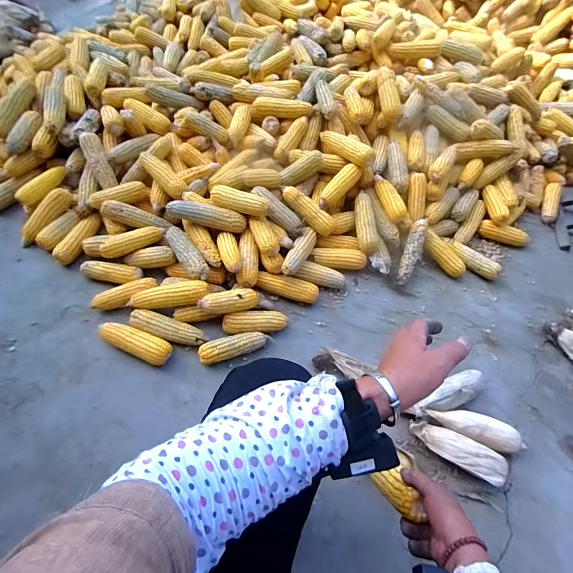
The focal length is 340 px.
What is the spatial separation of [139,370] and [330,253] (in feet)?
1.83

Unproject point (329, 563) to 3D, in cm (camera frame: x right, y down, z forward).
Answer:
(7.8, 49.6, 61.4)

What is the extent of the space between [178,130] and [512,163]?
1.05 metres

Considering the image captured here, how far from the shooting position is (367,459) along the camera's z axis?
0.34 metres

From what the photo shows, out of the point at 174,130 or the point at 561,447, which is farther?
the point at 174,130

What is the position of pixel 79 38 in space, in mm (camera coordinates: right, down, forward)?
(-772, -923, 1279)

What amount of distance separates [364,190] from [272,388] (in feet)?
2.71

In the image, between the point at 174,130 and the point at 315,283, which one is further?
the point at 174,130

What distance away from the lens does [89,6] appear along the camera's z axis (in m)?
1.89

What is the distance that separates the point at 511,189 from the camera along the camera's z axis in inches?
42.49

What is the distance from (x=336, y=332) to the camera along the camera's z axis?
0.89 metres

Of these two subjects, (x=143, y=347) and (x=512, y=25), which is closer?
(x=143, y=347)

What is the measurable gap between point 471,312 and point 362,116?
648 mm

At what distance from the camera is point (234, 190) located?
0.87m

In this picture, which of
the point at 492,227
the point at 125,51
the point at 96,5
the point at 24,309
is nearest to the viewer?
the point at 24,309

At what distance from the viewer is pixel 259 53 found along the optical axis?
4.167ft

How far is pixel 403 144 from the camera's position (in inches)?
42.71

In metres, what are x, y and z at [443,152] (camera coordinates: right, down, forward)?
(0.488, -0.416, 1.068)

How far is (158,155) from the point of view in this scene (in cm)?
103.1

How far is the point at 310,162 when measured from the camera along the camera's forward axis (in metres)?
0.95

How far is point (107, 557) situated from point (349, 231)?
918 millimetres

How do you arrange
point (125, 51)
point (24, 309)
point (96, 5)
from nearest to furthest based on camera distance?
1. point (24, 309)
2. point (125, 51)
3. point (96, 5)

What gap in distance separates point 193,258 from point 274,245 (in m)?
0.20
